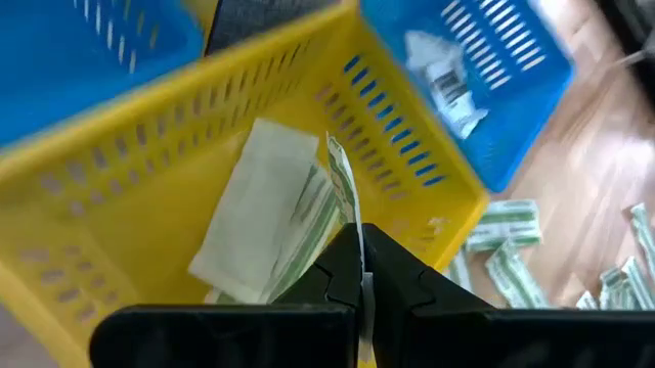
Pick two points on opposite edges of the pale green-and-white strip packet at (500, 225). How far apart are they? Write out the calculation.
Real size ~ 3.0 cm
Edge pixels: (498, 202), (503, 242)
Apparent size = sqrt((503 - 498)**2 + (242 - 202)**2) = 40 px
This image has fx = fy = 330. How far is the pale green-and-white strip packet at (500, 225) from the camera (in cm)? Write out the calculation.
Depth = focal length * real size / apparent size = 330 * 3.0 / 40 = 24.8 cm
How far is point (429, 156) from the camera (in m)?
0.161
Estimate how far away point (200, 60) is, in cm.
10.7
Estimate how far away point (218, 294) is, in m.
0.140
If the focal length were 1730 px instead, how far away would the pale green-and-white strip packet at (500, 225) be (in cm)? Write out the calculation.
Depth = focal length * real size / apparent size = 1730 * 3.0 / 40 = 129.8 cm
